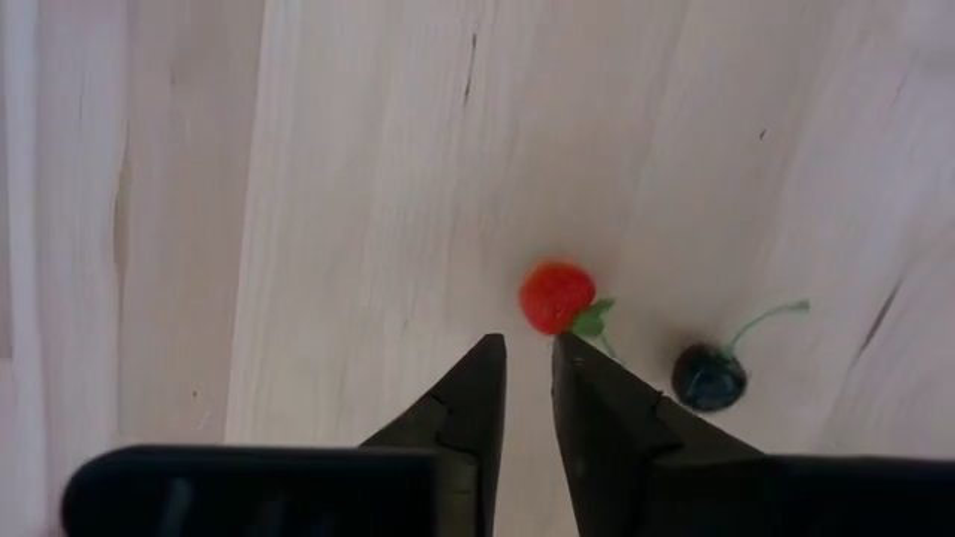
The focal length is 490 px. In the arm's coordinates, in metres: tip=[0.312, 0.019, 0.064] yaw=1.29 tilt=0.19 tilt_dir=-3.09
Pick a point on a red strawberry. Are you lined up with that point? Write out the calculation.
Red strawberry: at (557, 299)
Where the gripper would land: (522, 297)
Offset right in the image ≈ 0.012 m
Offset up in the image ≈ 0.000 m
Image right, in the arm's axes = (cos(yaw), sin(yaw)) = (cos(1.29), sin(1.29)) = (0.277, 0.961)
Image up, in the arm's axes = (-sin(yaw), cos(yaw)) = (-0.961, 0.277)
Move = offset right × image right + offset up × image up = 0.012 × (0.277, 0.961) + 0.000 × (-0.961, 0.277) = (0.003, 0.012) m
Target = tip + move = (0.312, 0.019) + (0.003, 0.012) = (0.315, 0.031) m
Length of the move = √(0.003² + 0.012²) = 0.012 m
Lined up (within 0.02 m)? 0.012 < 0.02, so yes
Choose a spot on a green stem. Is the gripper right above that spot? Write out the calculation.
Green stem: at (770, 315)
Where the gripper would land: (522, 297)
Offset right in the image ≈ 0.091 m
Offset up in the image ≈ -0.007 m
Image right, in the arm's axes = (cos(yaw), sin(yaw)) = (cos(1.29), sin(1.29)) = (0.277, 0.961)
Image up, in the arm's axes = (-sin(yaw), cos(yaw)) = (-0.961, 0.277)
Move = offset right × image right + offset up × image up = 0.091 × (0.277, 0.961) + (-0.007) × (-0.961, 0.277) = (0.032, 0.086) m
Target = tip + move = (0.312, 0.019) + (0.032, 0.086) = (0.344, 0.105) m
Length of the move = √(0.032² + 0.086²) = 0.092 m
Lined up (within 0.02 m)? 0.092 ≥ 0.02, so no
